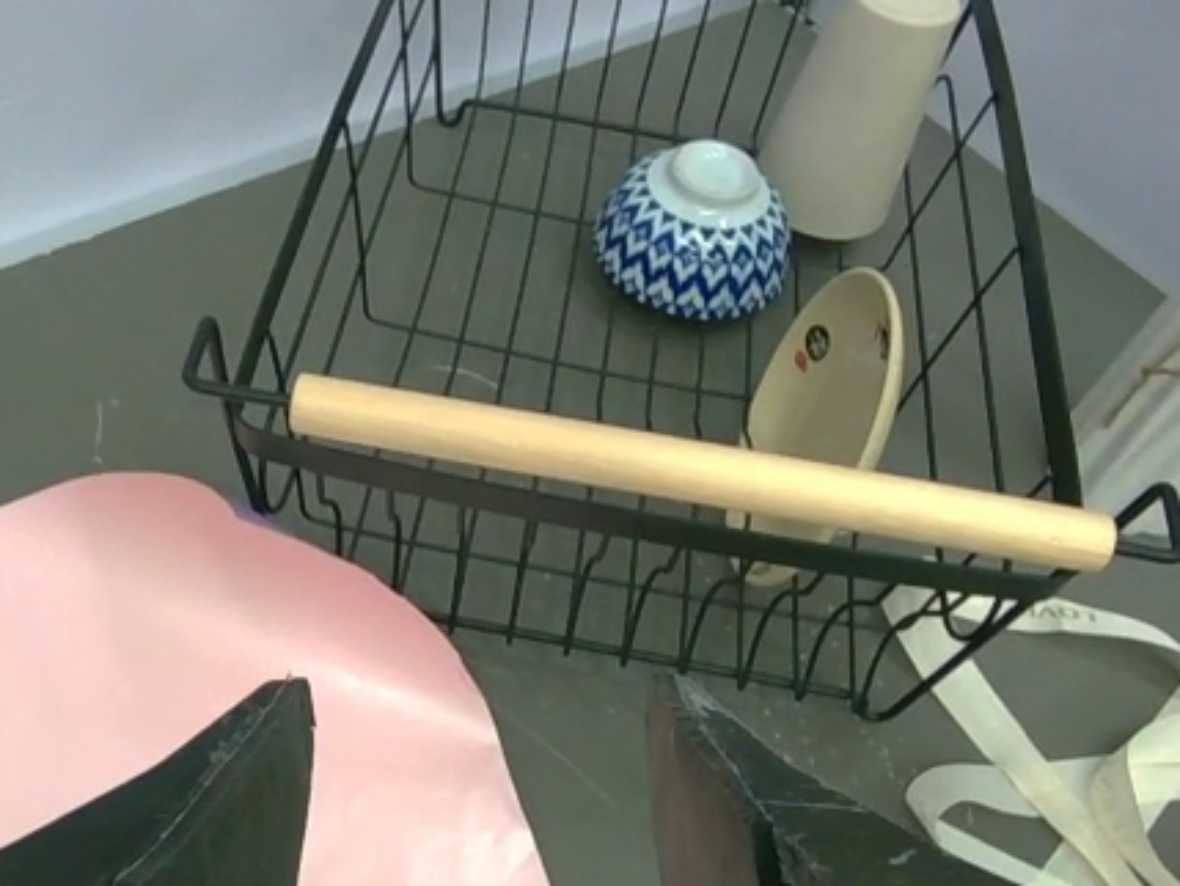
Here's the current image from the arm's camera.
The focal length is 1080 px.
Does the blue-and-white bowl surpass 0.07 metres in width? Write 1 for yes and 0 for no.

1

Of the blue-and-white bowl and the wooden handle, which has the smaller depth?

The wooden handle

